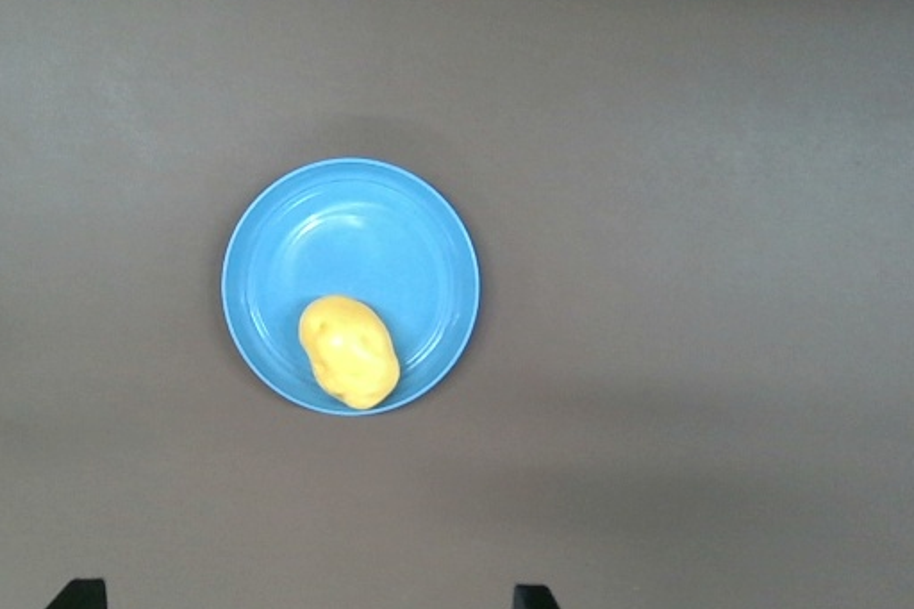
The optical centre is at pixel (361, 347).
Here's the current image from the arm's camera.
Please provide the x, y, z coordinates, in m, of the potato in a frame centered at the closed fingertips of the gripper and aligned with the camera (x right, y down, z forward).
(0.001, -0.057, 0.360)

